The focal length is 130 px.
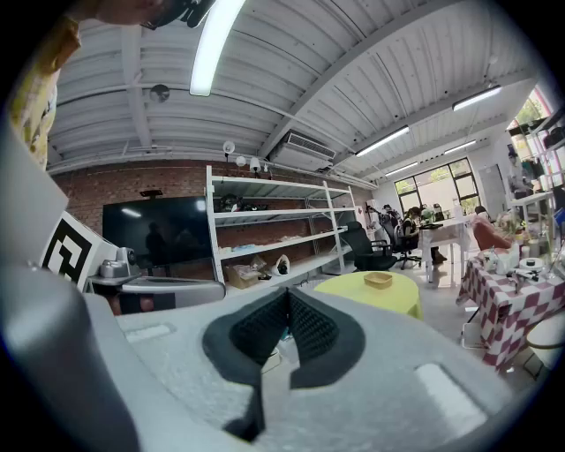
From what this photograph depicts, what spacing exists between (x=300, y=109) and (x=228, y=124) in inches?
45.20

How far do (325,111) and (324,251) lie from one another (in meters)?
2.824

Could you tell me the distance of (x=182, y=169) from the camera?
171.0 centimetres

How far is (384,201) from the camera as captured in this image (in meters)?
5.353

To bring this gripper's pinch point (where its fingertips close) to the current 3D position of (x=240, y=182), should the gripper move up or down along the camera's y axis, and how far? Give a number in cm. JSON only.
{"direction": "up", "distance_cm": 54.7}

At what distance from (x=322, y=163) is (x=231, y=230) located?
2.449m

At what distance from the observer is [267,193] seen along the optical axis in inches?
88.42

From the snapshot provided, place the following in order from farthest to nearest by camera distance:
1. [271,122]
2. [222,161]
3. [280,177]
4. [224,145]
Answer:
1. [280,177]
2. [222,161]
3. [271,122]
4. [224,145]

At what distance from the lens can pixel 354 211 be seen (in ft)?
10.004

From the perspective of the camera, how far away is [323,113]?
6.071 ft

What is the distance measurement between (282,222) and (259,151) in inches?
59.75

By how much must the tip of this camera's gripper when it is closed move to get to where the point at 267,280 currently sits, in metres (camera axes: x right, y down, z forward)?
(-0.214, 0.672, 1.490)

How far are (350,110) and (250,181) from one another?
2149mm

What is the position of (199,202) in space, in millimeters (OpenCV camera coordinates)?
(-1004, -234, 1388)

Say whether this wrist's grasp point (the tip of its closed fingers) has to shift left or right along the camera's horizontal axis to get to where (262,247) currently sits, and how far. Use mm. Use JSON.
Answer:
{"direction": "left", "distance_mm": 263}

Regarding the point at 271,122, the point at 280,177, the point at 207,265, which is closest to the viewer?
the point at 207,265

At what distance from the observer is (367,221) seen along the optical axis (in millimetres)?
5043

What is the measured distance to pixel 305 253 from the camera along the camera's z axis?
272.6 cm

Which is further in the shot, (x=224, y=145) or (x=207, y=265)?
(x=207, y=265)

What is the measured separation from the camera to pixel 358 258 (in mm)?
1922

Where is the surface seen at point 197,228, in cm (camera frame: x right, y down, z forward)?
(-98.6, 6.1, 133.7)

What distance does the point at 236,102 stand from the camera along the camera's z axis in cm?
141.3

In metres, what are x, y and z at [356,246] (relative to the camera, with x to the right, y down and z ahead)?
(1.184, 0.403, 2.070)

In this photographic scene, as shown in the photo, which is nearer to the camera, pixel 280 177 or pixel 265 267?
pixel 265 267

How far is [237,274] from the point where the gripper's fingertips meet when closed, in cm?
146.6

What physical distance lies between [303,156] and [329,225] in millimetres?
1793

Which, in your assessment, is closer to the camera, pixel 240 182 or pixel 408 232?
pixel 240 182
